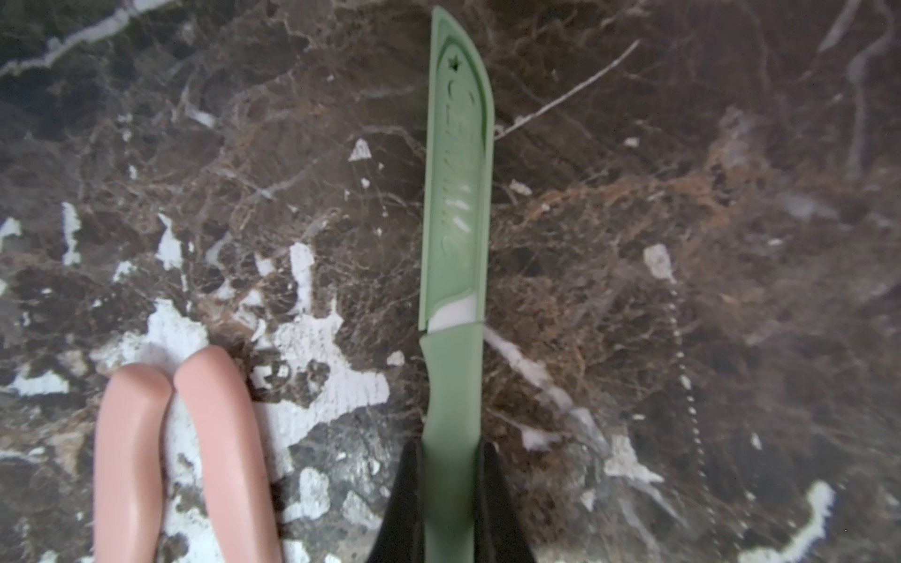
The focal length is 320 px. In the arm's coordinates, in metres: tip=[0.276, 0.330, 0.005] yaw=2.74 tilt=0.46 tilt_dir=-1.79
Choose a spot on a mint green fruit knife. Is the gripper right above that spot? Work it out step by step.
Mint green fruit knife: pixel (461, 102)
Going straight down, the gripper lands at: (449, 462)
Error right in the picture ≈ 0.003 m
Error up in the picture ≈ 0.099 m
Picture right, in the arm's axes = (cos(yaw), sin(yaw)) = (cos(2.74), sin(2.74)) = (-0.920, 0.391)
Picture up, in the arm's axes = (-sin(yaw), cos(yaw)) = (-0.391, -0.920)
Move = error right · picture right + error up · picture up = 0.003 · (-0.920, 0.391) + 0.099 · (-0.391, -0.920) = (-0.041, -0.090) m
Goal = tip + move = (0.276, 0.330) + (-0.041, -0.090) = (0.235, 0.240) m
Length of the move = √((-0.041)² + (-0.090)²) = 0.099 m
Lined up (within 0.02 m)? 0.099 ≥ 0.02, so no
